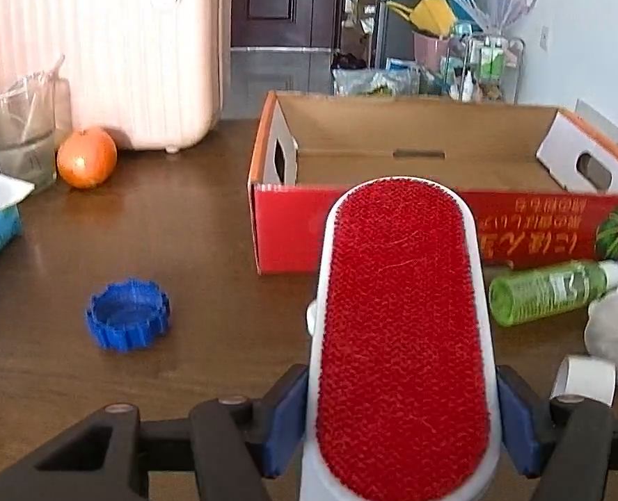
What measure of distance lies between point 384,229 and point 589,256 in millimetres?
279

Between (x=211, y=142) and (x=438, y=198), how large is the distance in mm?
449

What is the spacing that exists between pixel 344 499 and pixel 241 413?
0.034 meters

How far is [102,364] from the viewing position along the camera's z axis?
0.300m

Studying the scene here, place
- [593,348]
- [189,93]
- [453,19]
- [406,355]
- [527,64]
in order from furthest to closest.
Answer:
[453,19]
[527,64]
[189,93]
[593,348]
[406,355]

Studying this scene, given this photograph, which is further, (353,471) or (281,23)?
(281,23)

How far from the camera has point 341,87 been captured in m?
2.769

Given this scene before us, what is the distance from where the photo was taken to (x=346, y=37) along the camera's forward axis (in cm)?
422.0

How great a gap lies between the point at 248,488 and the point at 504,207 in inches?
12.37

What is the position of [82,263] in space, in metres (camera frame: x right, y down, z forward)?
(-0.182, 0.010, 0.389)

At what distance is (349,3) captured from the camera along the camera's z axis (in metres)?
4.291

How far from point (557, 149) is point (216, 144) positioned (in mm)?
386

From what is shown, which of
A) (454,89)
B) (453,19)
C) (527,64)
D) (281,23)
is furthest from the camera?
(281,23)

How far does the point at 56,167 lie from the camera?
1.678 ft

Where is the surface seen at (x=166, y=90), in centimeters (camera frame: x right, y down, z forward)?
(-15.4, -16.5, 51.7)

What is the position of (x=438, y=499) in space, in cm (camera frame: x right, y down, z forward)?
(2.9, 5.9, 11.1)

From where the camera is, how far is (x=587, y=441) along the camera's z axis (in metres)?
0.077

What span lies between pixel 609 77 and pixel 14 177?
4.757 feet

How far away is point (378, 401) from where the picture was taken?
0.429ft

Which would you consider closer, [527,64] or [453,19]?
[527,64]

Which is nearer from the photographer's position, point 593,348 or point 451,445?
point 451,445

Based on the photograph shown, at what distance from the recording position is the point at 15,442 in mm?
245

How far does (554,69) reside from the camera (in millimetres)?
1635
